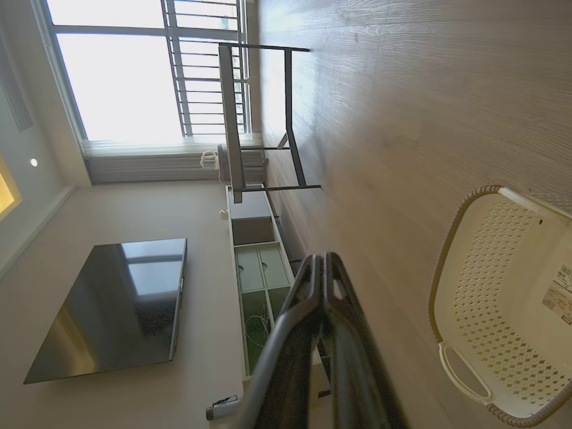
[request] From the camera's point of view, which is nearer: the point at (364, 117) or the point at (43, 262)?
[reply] It's the point at (364, 117).
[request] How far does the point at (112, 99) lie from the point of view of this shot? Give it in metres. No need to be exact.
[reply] That's 3.5 m.
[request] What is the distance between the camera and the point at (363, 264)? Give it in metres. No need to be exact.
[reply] It's 1.1 m away.
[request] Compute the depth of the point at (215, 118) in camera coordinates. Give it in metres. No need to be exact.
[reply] Close to 3.7 m.
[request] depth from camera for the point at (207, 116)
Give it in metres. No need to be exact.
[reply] Around 3.7 m.
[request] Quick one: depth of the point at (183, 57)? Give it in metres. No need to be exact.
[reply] 3.4 m or so.
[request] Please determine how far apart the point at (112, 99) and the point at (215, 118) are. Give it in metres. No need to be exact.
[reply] Around 1.1 m.
